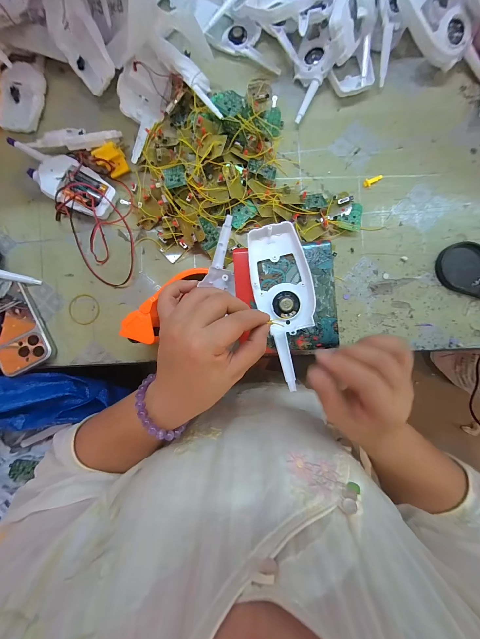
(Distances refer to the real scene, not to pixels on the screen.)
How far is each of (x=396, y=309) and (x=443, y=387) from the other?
833 millimetres

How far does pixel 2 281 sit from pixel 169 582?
0.451 m

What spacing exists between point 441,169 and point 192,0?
0.438 metres

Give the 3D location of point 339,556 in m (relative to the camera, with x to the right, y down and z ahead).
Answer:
(0.068, 0.163, 0.161)

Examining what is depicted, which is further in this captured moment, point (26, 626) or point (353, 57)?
point (353, 57)

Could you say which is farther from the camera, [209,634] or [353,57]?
[353,57]

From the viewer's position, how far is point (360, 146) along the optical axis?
340mm

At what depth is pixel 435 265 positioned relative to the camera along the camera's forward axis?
0.326 metres

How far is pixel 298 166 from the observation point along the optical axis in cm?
34.7

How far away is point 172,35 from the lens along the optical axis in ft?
1.161

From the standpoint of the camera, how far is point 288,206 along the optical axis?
32.5 centimetres

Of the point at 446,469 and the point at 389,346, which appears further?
the point at 446,469

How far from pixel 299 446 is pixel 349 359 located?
11.0cm

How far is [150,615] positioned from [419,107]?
23.70 inches

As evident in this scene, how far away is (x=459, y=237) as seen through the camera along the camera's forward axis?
328 mm

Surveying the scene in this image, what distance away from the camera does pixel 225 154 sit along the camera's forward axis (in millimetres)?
334

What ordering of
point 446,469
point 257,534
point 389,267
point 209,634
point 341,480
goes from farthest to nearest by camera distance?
point 389,267, point 446,469, point 341,480, point 257,534, point 209,634

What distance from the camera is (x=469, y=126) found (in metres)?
0.330

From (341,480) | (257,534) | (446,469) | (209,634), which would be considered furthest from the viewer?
(446,469)

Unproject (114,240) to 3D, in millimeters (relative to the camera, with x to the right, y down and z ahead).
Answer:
(-195, -123, 364)

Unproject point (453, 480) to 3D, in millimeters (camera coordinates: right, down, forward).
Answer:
(223, 168, 244)

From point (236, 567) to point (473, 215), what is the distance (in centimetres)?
48.3

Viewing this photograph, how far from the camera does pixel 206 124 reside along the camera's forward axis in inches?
13.15
